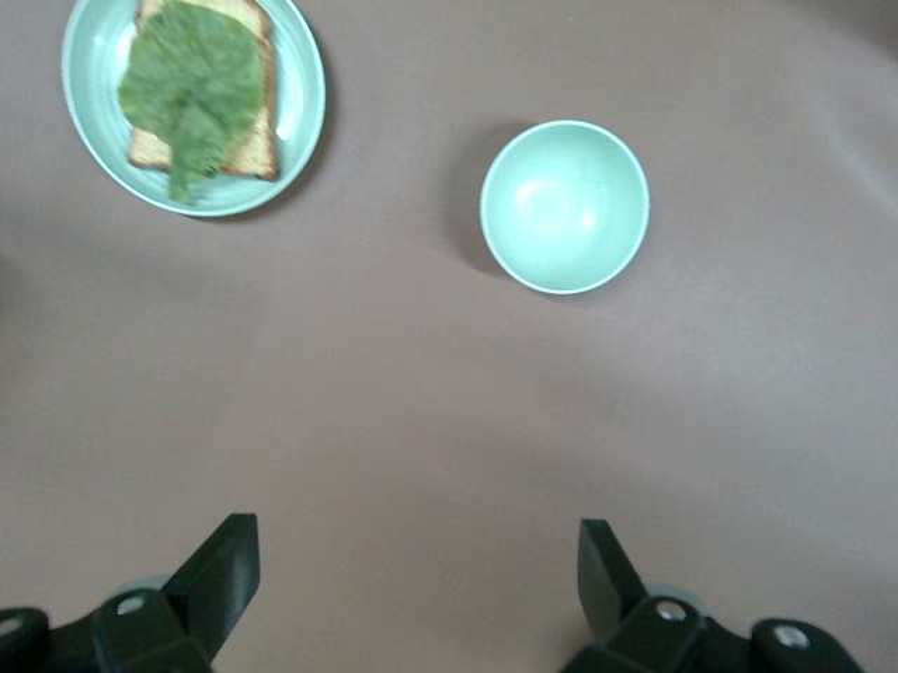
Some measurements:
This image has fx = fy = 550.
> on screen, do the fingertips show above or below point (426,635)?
Above.
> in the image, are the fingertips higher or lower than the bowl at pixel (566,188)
Lower.
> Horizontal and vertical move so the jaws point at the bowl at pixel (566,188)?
Right 109 mm and up 169 mm.
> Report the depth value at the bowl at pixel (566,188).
478 mm.
